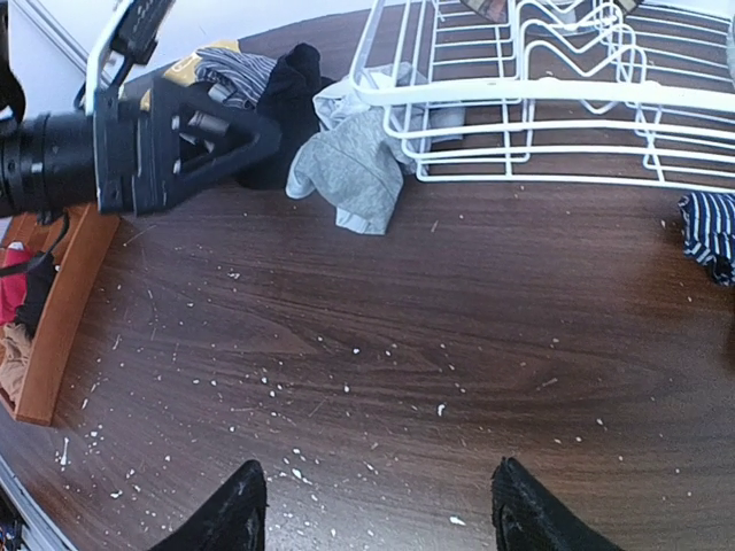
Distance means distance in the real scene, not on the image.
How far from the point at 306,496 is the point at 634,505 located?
0.658 feet

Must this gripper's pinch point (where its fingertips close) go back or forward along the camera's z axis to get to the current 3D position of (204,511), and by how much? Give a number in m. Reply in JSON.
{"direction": "back", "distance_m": 0.027}

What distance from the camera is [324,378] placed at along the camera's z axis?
0.818 feet

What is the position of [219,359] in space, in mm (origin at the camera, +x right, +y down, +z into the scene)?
(-118, 67, 280)

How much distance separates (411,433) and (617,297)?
0.499 ft

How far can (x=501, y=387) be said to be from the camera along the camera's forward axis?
213 millimetres

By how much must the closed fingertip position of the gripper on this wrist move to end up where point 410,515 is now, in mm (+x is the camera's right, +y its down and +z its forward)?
(20, 88, 105)

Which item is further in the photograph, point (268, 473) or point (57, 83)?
point (57, 83)

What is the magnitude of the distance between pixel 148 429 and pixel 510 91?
0.35 meters

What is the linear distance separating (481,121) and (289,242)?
18.3 centimetres

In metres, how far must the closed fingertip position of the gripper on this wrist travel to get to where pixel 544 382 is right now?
0.15

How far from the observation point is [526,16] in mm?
297

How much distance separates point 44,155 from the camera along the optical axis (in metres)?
0.15

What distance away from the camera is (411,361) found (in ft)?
0.78

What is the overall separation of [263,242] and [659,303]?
0.973ft

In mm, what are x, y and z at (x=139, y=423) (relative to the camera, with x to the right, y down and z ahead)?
(-203, 131, 280)

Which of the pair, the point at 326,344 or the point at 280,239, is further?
the point at 280,239

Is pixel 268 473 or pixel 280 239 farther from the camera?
pixel 280 239

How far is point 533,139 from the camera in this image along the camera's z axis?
27.4 centimetres

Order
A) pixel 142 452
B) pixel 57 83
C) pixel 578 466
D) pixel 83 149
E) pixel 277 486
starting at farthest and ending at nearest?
pixel 57 83, pixel 142 452, pixel 277 486, pixel 578 466, pixel 83 149

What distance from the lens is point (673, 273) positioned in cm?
20.2

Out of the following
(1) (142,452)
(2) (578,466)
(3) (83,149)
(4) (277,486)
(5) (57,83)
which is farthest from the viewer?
(5) (57,83)

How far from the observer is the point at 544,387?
205mm

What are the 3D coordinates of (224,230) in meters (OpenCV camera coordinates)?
(-0.134, -0.038, 0.334)

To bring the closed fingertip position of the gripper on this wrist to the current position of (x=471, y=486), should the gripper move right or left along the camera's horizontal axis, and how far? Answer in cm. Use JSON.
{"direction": "right", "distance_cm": 5.5}

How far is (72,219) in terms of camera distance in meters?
0.41

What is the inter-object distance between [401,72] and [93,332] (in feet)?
1.29
